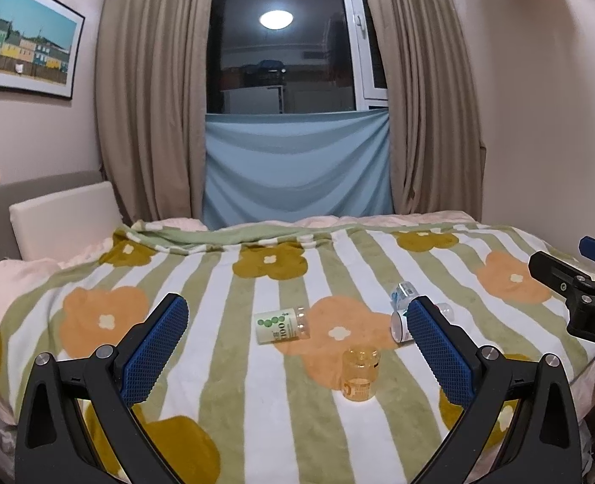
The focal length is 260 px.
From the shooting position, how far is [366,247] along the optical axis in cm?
86.5

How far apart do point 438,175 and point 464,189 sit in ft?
0.711

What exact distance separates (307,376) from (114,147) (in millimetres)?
1296

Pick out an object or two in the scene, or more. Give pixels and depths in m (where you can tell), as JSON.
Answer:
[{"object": "green-labelled bottle", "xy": [281, 325], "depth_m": 0.490}, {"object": "striped flower blanket", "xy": [222, 386], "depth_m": 0.374}, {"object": "small clear amber cup", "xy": [359, 374]}]

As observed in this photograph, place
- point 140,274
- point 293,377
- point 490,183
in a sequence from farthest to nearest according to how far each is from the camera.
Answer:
point 490,183 > point 140,274 > point 293,377

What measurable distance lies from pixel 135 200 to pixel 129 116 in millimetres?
432

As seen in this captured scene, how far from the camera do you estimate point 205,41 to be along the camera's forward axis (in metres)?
0.943

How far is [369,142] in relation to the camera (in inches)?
53.22

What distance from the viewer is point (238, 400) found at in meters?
0.349

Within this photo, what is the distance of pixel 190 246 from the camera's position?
0.918 m

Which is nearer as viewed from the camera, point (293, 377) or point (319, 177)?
point (293, 377)

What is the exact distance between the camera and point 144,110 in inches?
38.75

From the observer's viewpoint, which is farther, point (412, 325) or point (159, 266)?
point (159, 266)

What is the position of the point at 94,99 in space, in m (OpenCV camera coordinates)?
(-1.097, -0.735, 0.931)

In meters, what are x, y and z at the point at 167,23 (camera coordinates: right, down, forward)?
(-0.653, -1.066, 0.832)

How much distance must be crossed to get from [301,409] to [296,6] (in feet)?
5.995

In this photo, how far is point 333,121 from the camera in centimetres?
129.9

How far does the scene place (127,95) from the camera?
0.955m
